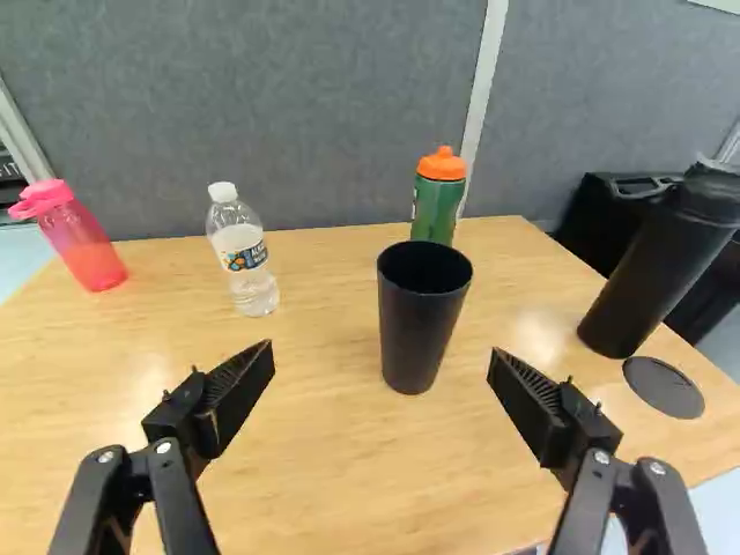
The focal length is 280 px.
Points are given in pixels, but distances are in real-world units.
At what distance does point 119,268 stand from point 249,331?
278mm

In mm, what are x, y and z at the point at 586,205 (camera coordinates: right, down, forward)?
(544, -221, 720)

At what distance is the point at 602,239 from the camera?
27.07 inches

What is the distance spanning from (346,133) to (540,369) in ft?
1.791

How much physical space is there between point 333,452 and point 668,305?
0.411 m

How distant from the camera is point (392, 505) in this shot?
0.808 ft

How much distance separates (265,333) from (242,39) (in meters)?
0.480

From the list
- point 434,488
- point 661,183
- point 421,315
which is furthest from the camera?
point 661,183

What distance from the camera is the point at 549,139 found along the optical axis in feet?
2.150

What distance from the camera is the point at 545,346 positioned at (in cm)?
39.0

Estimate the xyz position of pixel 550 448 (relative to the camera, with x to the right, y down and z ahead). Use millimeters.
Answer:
(73, 68, 116)

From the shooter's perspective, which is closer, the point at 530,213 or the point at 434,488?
the point at 434,488

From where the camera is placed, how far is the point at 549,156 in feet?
2.241

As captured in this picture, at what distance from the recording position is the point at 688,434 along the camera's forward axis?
296mm

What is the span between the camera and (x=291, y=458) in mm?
274

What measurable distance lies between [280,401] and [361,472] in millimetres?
121

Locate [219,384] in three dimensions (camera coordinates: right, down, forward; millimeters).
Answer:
(-77, 46, 132)

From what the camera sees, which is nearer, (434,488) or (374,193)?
(434,488)

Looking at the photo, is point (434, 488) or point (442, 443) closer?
point (434, 488)

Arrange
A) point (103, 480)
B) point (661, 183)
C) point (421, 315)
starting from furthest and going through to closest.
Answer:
point (661, 183) → point (421, 315) → point (103, 480)

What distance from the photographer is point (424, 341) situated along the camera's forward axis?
25.7cm

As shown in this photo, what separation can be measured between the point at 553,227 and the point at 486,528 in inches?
32.54

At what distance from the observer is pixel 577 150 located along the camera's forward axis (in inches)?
27.02
